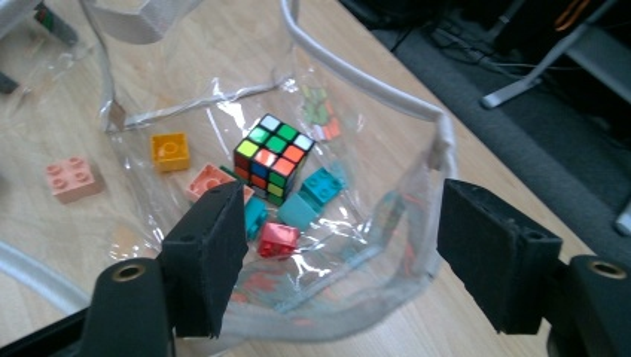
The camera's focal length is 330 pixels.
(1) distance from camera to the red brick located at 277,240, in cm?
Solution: It's roughly 28.1 cm from the lens.
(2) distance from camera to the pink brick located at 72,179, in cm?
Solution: It's roughly 27.7 cm from the lens.
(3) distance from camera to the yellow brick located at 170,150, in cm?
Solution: It's roughly 31.9 cm from the lens.
